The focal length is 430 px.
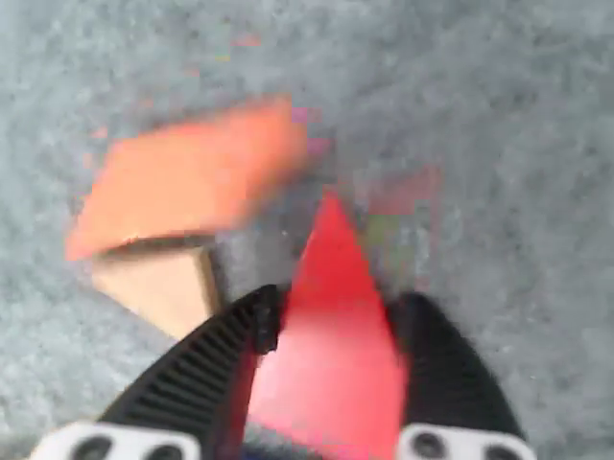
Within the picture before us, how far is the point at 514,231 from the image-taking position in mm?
105

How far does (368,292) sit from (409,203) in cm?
2.5

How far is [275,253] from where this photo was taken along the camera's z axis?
115mm

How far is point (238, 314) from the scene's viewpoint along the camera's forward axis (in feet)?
0.351

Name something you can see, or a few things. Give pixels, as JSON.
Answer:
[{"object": "red triangle", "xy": [331, 356]}]

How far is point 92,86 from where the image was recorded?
110mm

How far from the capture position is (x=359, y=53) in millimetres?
99

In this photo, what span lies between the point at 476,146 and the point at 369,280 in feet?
0.134

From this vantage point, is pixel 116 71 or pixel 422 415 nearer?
pixel 422 415

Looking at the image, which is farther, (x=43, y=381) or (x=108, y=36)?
(x=43, y=381)

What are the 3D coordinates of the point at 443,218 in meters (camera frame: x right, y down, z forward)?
(0.035, -0.001, 0.107)

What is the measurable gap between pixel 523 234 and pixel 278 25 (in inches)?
2.99

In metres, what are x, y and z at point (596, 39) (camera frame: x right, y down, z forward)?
(0.063, -0.039, 0.092)

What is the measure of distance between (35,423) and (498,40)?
16.9 cm

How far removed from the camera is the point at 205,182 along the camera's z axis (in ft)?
0.366

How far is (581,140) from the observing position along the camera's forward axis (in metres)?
0.098

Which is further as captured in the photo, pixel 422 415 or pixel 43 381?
pixel 43 381

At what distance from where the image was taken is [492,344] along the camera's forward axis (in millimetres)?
114
